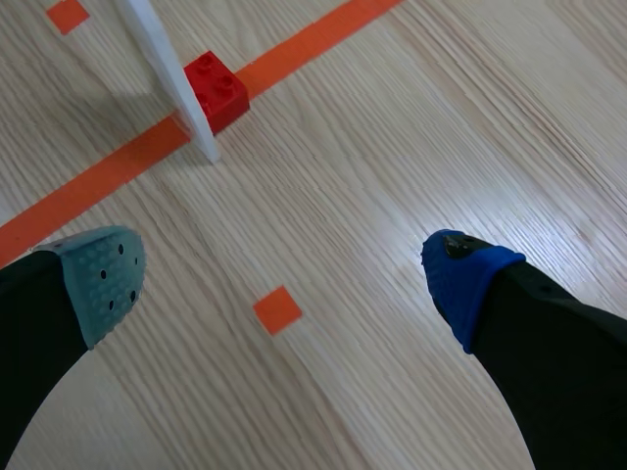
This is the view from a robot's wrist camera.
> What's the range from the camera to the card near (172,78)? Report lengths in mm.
146 millimeters
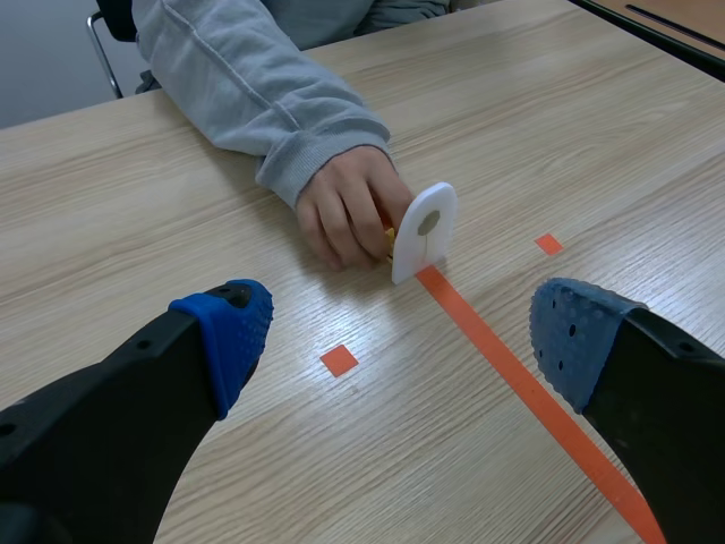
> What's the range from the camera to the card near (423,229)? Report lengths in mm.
322 millimeters
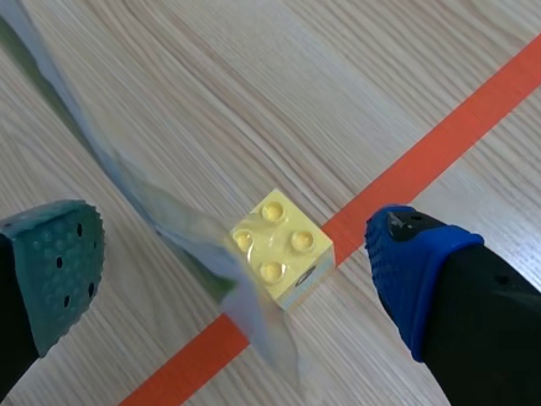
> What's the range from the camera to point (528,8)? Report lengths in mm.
266 millimeters
